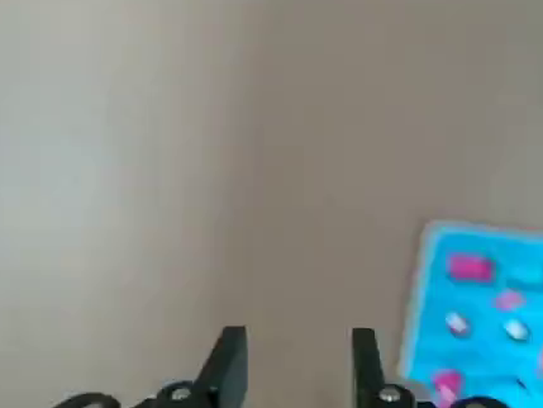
[request] So which is further, the surface at (495, 37) or the surface at (125, 292)?
[reply] The surface at (125, 292)
[request] camera to the surface at (177, 256) distance pls
Answer in cm.
[reply] Approx. 26.6 cm
[request] Estimate the camera's range to the surface at (9, 293). Answer in cm.
[reply] Approx. 27.8 cm
[request] Estimate how far from the lens the surface at (194, 104) is. Answer in cm.
[reply] Approx. 24.7 cm
[request] camera to the surface at (389, 219) distance pls
Answer in cm.
[reply] Approx. 25.3 cm
[request] How long would a straight line from the surface at (194, 104) to the surface at (389, 219) be in cm?
[reply] Approx. 11.5 cm
